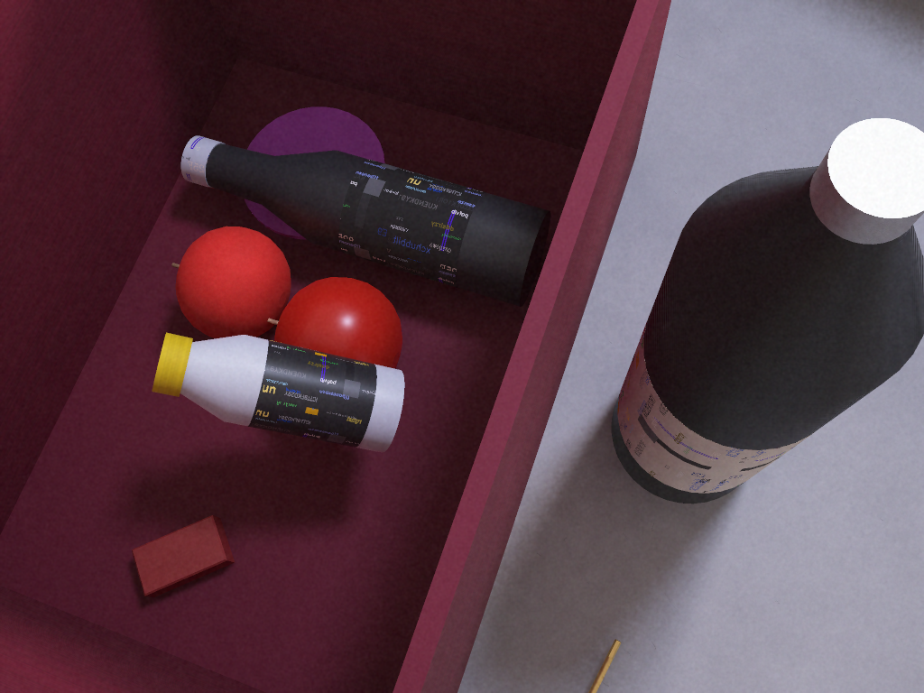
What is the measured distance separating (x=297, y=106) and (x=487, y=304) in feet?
0.658

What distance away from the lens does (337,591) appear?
50.9 cm

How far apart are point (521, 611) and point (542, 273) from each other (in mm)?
248

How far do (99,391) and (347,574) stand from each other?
0.654ft

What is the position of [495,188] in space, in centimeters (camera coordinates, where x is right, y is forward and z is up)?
(2.2, 58.4, 10.5)

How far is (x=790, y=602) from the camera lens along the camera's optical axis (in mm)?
493

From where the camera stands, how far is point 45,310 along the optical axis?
51.0cm

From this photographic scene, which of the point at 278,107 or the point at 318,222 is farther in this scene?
the point at 278,107

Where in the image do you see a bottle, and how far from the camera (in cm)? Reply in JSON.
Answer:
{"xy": [386, 215], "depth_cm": 51.4}

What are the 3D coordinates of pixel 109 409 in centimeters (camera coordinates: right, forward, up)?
(-22.2, 55.4, -3.9)

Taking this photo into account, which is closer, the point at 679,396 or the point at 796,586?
the point at 679,396

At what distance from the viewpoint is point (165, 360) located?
42.2cm

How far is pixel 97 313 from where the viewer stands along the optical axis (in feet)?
1.840

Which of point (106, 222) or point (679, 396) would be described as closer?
point (679, 396)

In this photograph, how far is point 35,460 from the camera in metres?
0.545

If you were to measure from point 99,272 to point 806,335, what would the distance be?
0.435 metres

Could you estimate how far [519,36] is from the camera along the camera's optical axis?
499 millimetres

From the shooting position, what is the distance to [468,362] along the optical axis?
54.7cm
